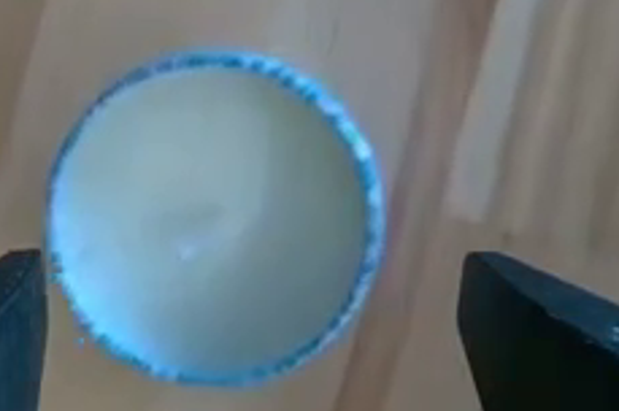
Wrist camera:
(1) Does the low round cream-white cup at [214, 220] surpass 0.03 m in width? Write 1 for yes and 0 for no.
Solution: 1
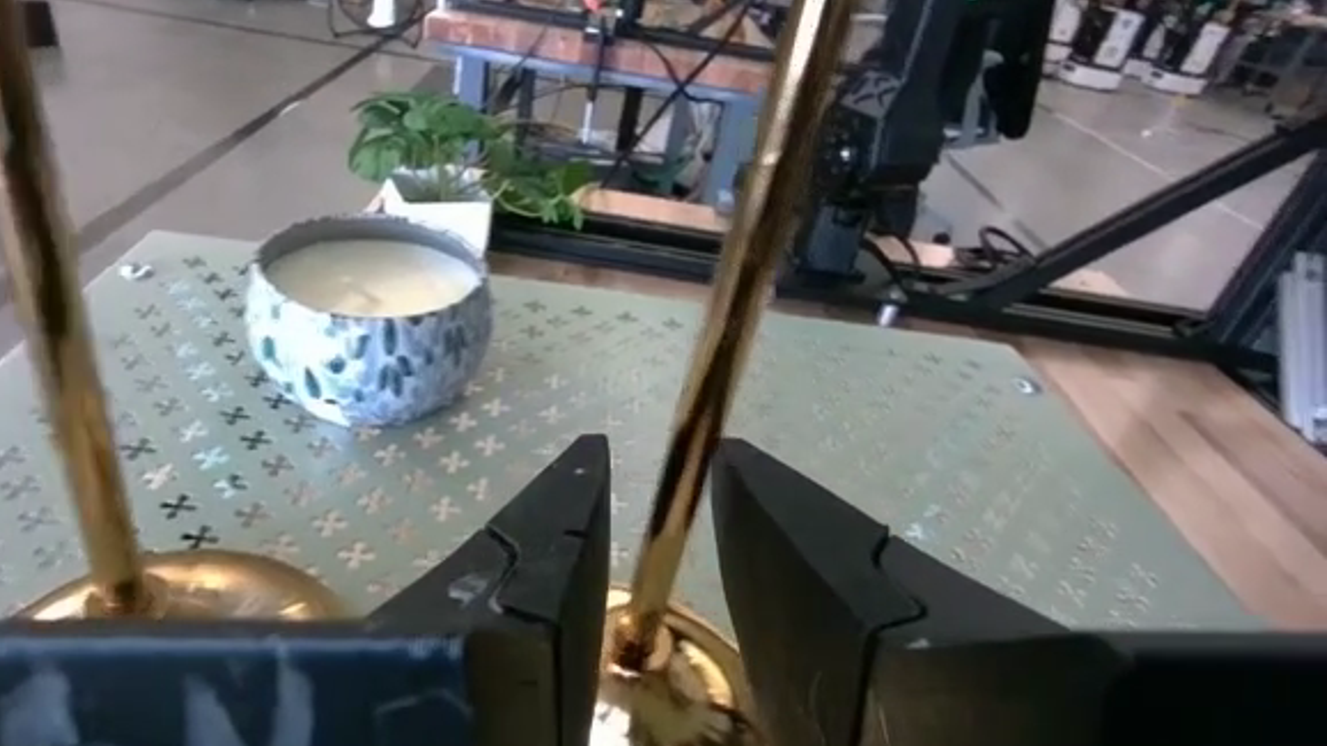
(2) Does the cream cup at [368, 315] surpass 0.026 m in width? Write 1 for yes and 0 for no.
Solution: 1
